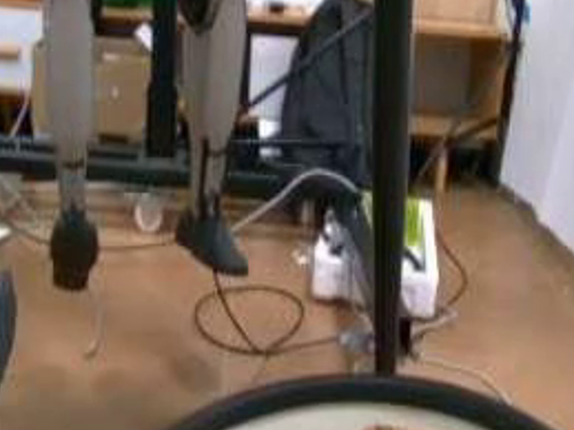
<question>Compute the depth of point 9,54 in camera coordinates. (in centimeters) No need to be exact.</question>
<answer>It's about 225 cm away.</answer>
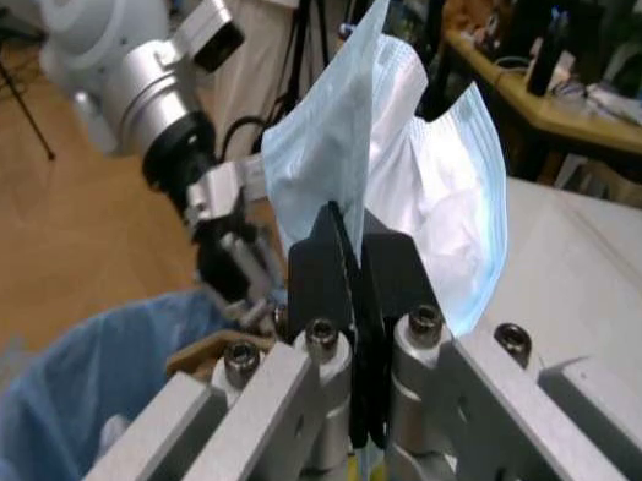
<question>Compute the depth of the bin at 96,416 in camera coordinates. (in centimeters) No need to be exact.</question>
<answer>It's about 26 cm away.</answer>
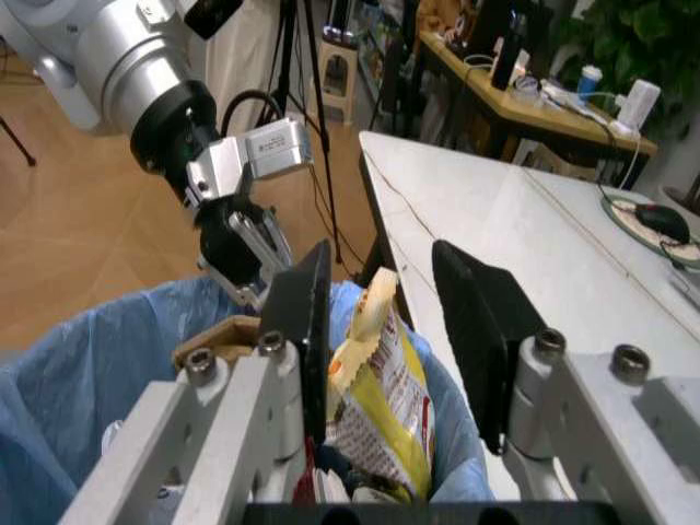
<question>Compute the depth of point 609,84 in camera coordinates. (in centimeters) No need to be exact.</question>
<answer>It's about 224 cm away.</answer>
